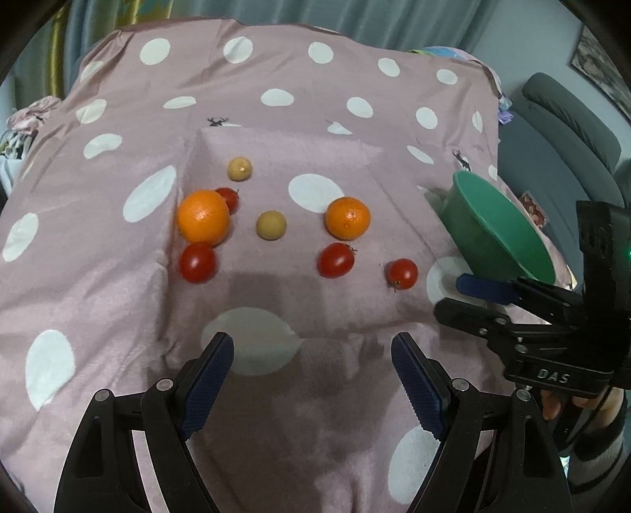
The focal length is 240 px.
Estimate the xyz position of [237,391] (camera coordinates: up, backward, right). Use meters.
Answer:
(-0.066, -0.115, -0.041)

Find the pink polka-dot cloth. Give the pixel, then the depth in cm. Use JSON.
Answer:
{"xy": [315, 118], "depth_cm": 40.4}

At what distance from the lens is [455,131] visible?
51.3cm

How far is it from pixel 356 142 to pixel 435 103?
437 millimetres

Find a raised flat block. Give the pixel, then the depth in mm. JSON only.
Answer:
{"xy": [296, 158], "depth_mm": 292}

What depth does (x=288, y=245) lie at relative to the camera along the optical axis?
0.218 m

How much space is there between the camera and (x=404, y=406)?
143 millimetres

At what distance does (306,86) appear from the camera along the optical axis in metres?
0.438

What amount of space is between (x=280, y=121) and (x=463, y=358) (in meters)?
0.430

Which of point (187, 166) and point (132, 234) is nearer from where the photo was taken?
point (132, 234)

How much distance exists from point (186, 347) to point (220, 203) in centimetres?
10.8

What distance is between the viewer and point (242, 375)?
119mm

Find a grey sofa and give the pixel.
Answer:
[572,130]

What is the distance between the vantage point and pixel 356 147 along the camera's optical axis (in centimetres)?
32.0

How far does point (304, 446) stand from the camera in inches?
4.40

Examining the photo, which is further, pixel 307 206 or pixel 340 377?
pixel 307 206

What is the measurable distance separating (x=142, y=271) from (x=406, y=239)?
0.812ft

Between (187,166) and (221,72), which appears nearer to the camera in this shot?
(187,166)

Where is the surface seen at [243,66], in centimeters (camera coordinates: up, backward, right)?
(44.5, -38.0, -15.2)

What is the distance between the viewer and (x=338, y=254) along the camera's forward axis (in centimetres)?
19.6
